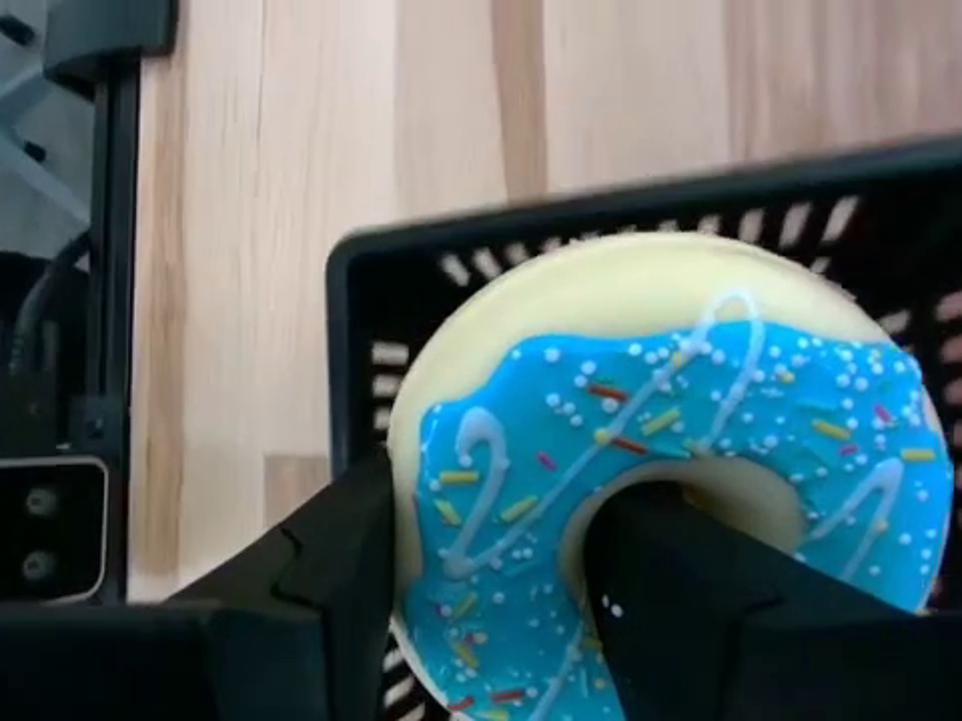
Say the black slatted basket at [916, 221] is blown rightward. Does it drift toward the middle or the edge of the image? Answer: The edge
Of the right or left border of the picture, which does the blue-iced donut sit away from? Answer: Left
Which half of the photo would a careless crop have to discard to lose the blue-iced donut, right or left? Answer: Right
